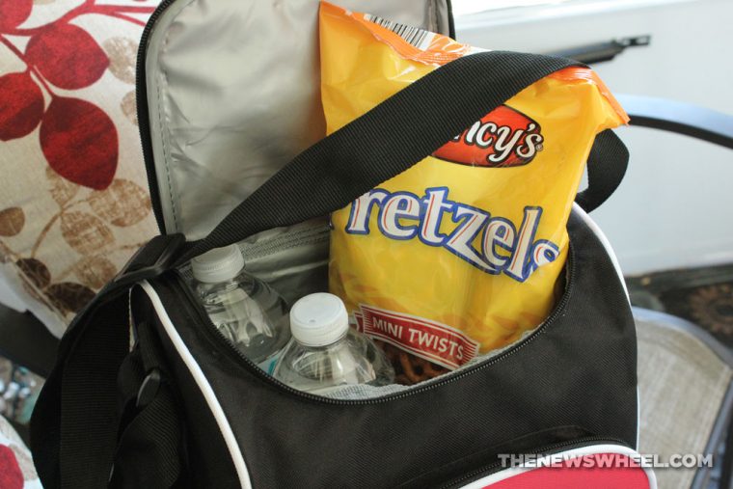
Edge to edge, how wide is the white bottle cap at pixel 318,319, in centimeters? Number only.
3.0
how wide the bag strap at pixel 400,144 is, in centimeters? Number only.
3.6
